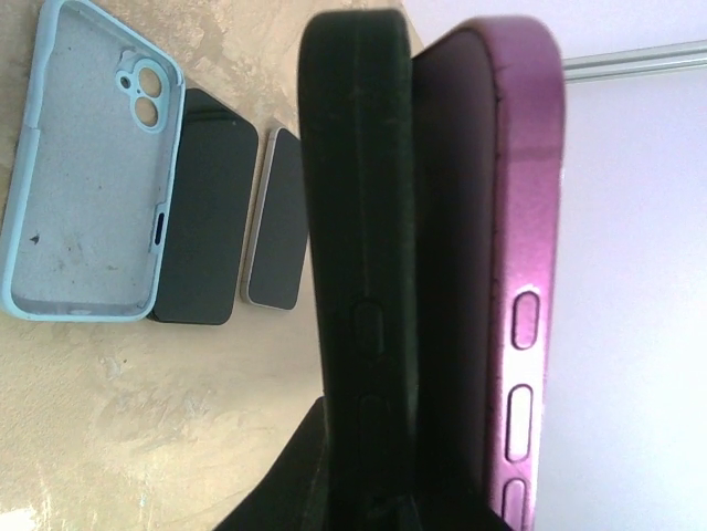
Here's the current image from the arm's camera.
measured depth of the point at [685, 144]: 0.66 m
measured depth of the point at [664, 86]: 0.68 m
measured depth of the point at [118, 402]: 0.24 m
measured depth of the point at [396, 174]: 0.05 m
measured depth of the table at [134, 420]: 0.25 m
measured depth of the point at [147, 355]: 0.25 m
